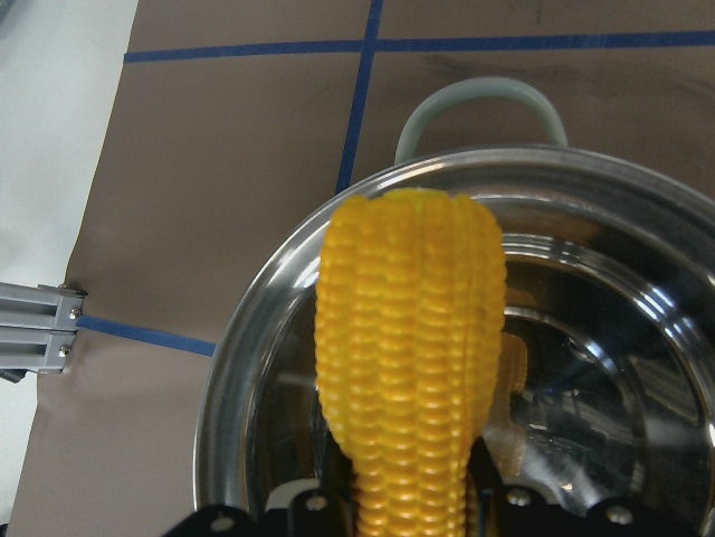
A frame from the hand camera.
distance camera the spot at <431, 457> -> Close to 4.8 inches.
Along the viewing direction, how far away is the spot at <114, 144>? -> I'd say 17.6 inches.
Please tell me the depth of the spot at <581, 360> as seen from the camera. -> Roughly 10.0 inches from the viewpoint.
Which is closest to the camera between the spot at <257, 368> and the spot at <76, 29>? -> The spot at <257, 368> is closer to the camera.
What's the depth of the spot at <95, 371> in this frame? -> Looks like 16.2 inches.
